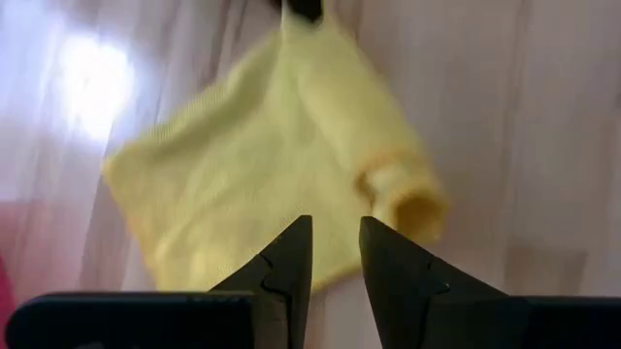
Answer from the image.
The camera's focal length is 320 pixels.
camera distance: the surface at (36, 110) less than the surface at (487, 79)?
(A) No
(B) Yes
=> A
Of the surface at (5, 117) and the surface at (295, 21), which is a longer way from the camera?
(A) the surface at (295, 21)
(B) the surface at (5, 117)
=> B
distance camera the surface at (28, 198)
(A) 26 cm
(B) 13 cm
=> A
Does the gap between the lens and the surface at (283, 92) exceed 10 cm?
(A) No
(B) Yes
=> B
